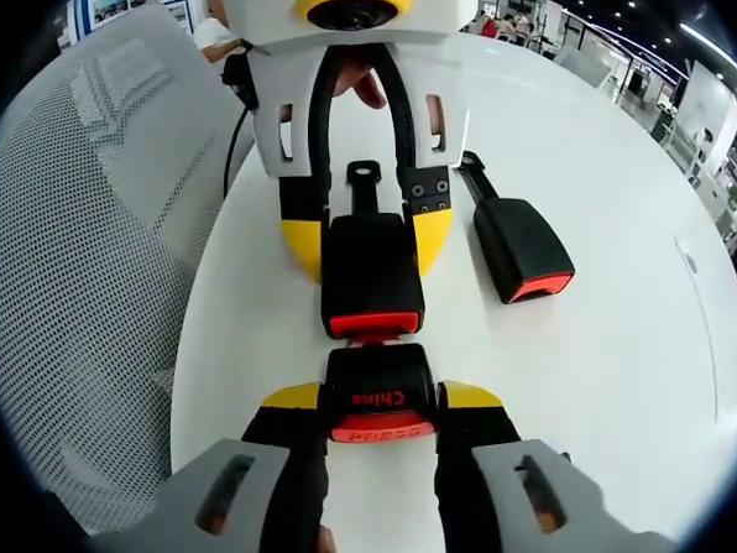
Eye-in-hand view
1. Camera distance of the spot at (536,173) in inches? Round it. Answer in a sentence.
The spot at (536,173) sits about 8 in away.
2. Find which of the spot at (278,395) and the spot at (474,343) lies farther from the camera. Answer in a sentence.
The spot at (474,343) is more distant.
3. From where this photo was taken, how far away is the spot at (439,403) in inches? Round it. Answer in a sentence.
The camera is 4 in from the spot at (439,403).
